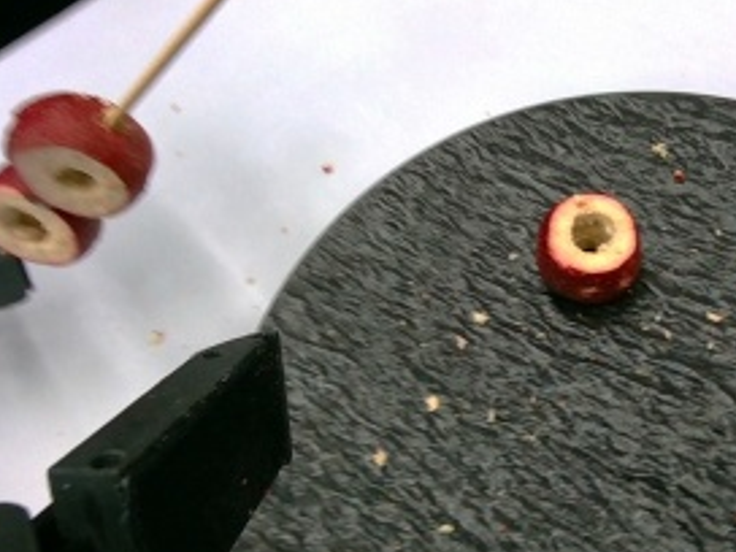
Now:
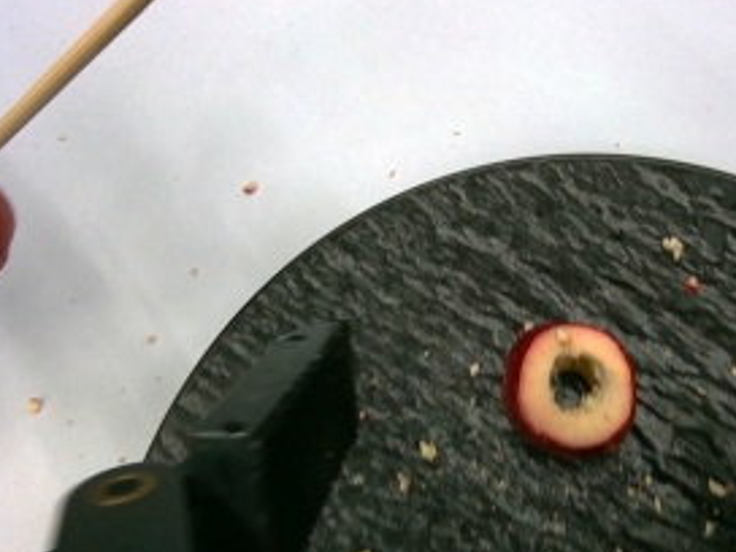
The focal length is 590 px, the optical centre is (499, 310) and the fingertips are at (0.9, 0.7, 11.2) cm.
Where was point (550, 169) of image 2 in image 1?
[560, 108]
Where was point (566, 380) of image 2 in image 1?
[585, 237]
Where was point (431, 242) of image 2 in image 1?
[469, 172]
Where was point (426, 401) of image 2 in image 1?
[474, 283]
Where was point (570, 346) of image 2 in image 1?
[585, 206]
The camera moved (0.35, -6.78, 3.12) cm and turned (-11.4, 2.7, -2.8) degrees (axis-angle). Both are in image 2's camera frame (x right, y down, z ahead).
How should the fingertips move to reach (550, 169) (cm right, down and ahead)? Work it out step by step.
Match in image 1: (560, 108)
Lens distortion: small
With the camera's turn undone = (560, 108) rotated by (11.4, -2.7, 2.8) degrees = (550, -30)
Shift in y = -30 − 169 = -199 px
Pixels from centre = -30 − 310 = -340 px
Depth = (focal length × move down − pixels from centre × move ahead) / shift = (590 × (-6.78) − (-340) × 3.12) / (-199) = (-4000.2 − (-1060.8)) / (-199) = -2939.4 / (-199) = 14.8 cm
Right of the camera = (x − centre x) × depth / focal length = (550 − 499) × 14.8 / 590 = 1.3 cm
Down from the camera = (y − centre y) × depth / focal length = (169 − 310) × 14.8 / 590 = -3.5 cm
From the fingertips = (right, down, depth) − fingertips = (1.3, -3.5, 14.8) − (0.9, 0.7, 11.2) = (0.4, -4.2, 3.6) cm
If I closed now, would that point be between the fingertips? no
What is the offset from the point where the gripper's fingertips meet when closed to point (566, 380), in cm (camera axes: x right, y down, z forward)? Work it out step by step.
Match in image 1: (585, 237)
Lens distortion: small
With the camera's turn undone = (585, 237) rotated by (11.4, -2.7, 2.8) degrees = (566, 118)
Shift in y = 118 − 380 = -262 px
Pixels from centre = 118 − 310 = -192 px
Depth = (focal length × move down − pixels from centre × move ahead) / shift = (590 × (-6.78) − (-192) × 3.12) / (-262) = (-4000.2 − (-599.04)) / (-262) = -3401.16 / (-262) = 13.0 cm
Right of the camera = (x − centre x) × depth / focal length = (566 − 499) × 13.0 / 590 = 1.5 cm
Down from the camera = (y − centre y) × depth / focal length = (380 − 310) × 13.0 / 590 = 1.5 cm
From the fingertips = (right, down, depth) − fingertips = (1.5, 1.5, 13.0) − (0.9, 0.7, 11.2) = (0.6, 0.8, 1.8) cm
If I closed now, would that point be between the fingertips? maybe
